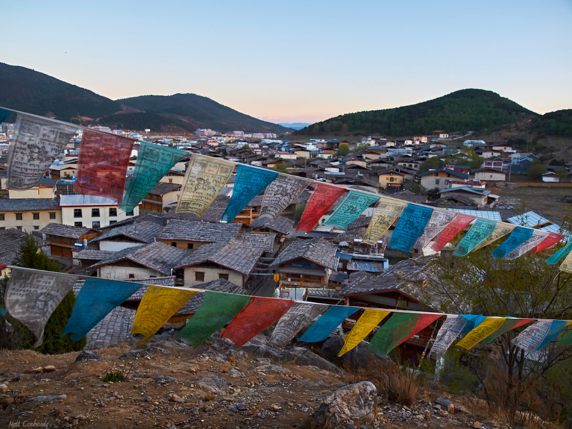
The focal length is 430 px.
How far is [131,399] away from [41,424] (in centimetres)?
115

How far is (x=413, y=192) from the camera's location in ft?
133

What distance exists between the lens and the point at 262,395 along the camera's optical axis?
6719 mm

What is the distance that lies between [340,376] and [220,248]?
1091 centimetres

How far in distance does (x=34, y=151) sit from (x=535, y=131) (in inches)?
3486

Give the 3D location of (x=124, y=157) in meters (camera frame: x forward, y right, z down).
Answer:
(4.79, -1.79, -0.64)

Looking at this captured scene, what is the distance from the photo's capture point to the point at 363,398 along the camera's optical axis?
577 cm

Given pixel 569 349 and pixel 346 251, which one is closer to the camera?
pixel 569 349

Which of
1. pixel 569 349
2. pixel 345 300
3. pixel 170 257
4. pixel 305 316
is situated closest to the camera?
pixel 305 316

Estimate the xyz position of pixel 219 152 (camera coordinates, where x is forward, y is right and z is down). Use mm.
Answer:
(71750, -10958, -10325)

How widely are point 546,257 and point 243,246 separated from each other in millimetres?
13422

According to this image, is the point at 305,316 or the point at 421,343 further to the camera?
the point at 421,343

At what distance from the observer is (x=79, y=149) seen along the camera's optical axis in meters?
4.63

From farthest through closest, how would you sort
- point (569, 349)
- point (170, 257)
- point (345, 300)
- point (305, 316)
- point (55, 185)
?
1. point (55, 185)
2. point (170, 257)
3. point (345, 300)
4. point (569, 349)
5. point (305, 316)

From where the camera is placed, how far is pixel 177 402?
19.9 ft

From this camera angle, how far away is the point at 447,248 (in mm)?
10867

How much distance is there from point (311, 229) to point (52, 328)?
24.2ft

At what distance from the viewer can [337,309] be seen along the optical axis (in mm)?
5672

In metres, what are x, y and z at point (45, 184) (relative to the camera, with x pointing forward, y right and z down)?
(30.27, -16.84, -2.12)

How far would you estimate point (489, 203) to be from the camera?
35.3 meters

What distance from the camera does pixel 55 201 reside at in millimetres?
26844

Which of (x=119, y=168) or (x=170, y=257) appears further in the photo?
(x=170, y=257)

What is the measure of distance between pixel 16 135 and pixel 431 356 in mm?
6077
